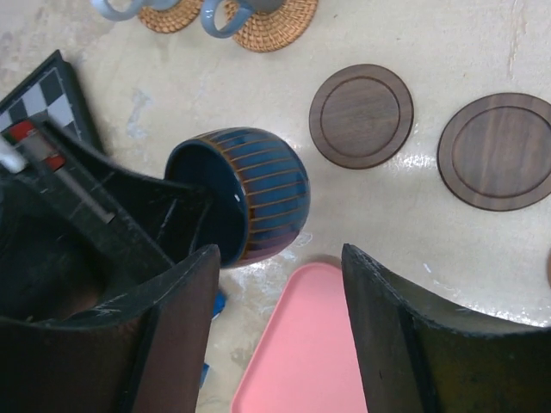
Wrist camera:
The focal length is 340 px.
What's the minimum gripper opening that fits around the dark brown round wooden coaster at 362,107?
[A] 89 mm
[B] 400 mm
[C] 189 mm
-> A
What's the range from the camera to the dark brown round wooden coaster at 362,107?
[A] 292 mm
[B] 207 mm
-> A
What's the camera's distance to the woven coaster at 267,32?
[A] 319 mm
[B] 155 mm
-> A
